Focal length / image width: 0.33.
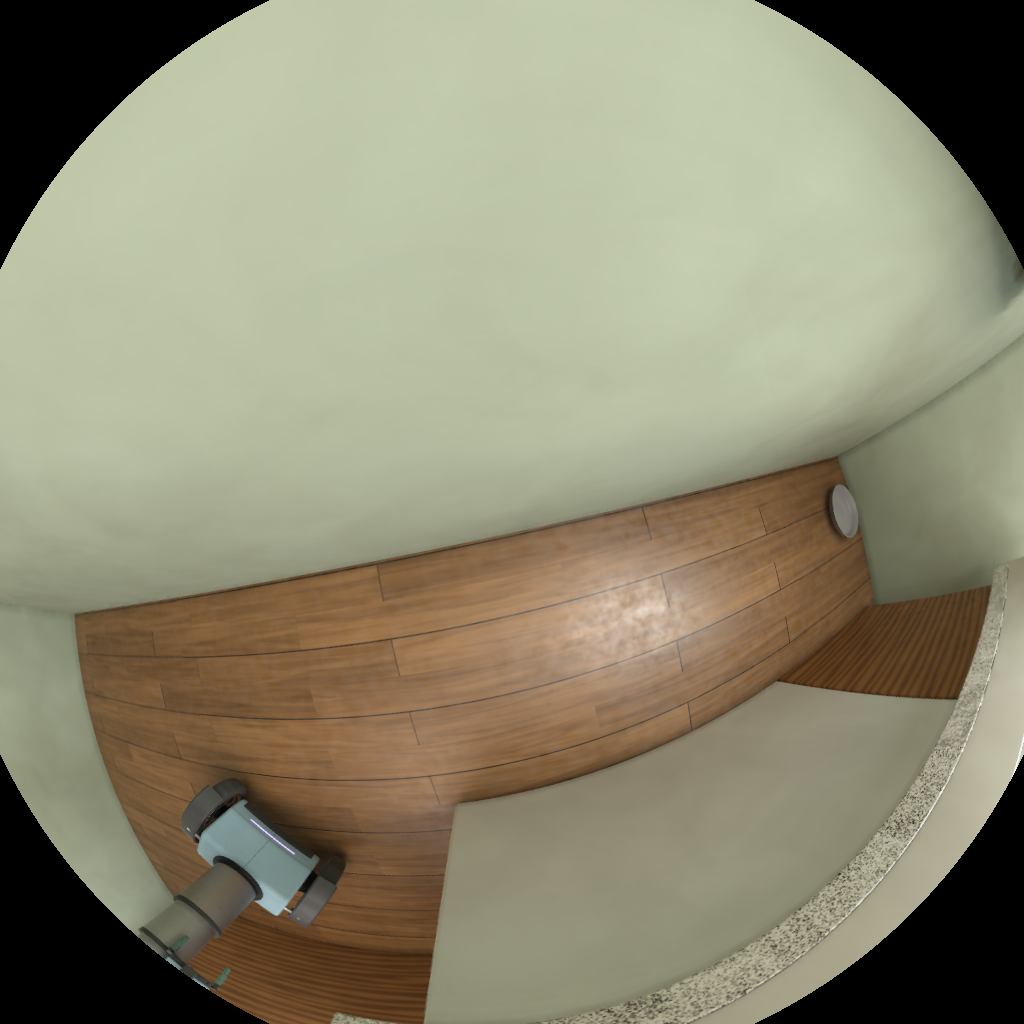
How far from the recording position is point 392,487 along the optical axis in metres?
0.495

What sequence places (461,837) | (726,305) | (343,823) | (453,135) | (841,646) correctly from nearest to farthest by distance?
(453,135)
(726,305)
(461,837)
(343,823)
(841,646)

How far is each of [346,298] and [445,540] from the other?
81.6cm

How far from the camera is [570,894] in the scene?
35.9 cm

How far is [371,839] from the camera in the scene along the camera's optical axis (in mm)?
738

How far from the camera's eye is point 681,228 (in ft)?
0.511

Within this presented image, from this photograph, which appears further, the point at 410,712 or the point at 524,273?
the point at 410,712

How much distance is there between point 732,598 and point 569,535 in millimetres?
682

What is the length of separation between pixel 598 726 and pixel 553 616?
406mm

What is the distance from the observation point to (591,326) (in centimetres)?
25.5

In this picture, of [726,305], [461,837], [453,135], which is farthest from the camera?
[461,837]

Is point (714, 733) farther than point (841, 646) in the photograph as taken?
No

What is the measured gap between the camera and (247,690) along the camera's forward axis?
84.7cm

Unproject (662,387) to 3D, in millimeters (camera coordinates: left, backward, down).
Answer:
(-187, -378, -155)

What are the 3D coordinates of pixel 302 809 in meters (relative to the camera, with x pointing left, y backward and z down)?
(0.769, -0.739, 1.092)

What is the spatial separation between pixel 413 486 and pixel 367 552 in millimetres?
463

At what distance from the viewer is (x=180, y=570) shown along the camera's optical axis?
0.592 meters

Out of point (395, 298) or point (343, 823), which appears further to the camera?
point (343, 823)

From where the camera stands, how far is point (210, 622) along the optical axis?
0.893 m

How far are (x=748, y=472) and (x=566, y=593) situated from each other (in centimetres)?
82.9

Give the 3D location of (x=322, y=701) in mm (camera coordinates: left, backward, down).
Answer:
(619, -877, 619)

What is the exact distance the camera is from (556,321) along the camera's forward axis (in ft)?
0.798

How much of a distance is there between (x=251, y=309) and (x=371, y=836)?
1.449 m
